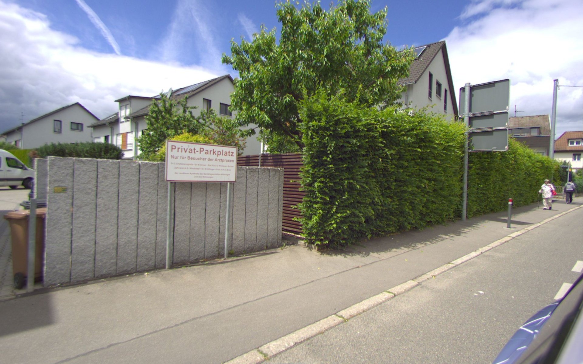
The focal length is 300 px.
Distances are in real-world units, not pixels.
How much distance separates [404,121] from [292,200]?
3.16m

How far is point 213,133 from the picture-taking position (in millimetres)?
12281

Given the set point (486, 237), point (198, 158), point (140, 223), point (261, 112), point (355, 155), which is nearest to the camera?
point (140, 223)

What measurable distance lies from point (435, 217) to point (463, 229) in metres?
0.80

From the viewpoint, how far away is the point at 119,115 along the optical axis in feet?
103

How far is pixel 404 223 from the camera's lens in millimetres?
7837

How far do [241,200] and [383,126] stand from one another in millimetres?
3462

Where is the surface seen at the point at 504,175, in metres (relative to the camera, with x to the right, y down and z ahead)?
(9.08, -0.12, 12.61)

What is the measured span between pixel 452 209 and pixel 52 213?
1042cm

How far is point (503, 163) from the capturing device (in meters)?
12.5

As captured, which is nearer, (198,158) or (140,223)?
(140,223)

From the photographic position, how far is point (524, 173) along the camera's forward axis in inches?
595

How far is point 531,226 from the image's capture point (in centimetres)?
991

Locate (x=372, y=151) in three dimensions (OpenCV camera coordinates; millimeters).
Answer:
(1845, -574, 6565)

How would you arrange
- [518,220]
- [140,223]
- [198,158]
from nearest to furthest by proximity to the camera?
[140,223] → [198,158] → [518,220]

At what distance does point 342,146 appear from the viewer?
589 cm

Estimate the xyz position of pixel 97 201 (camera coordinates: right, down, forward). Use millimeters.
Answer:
(-2597, 305, 4127)

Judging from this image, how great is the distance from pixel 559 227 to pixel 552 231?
1.16m

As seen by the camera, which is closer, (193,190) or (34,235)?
(34,235)

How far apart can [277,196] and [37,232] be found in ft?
12.2

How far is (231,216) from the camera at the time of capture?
5.45 meters

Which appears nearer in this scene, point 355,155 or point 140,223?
point 140,223

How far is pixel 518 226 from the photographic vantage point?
380 inches
